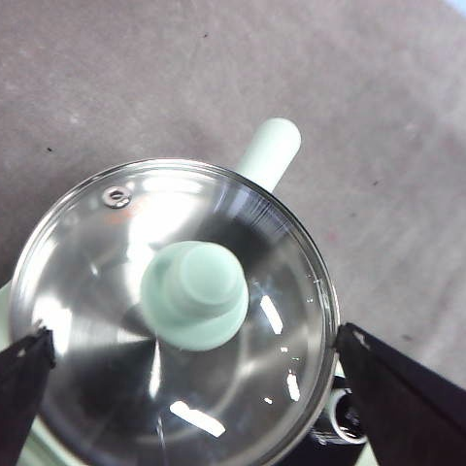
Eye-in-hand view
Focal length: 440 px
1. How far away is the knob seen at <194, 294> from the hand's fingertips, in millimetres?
48
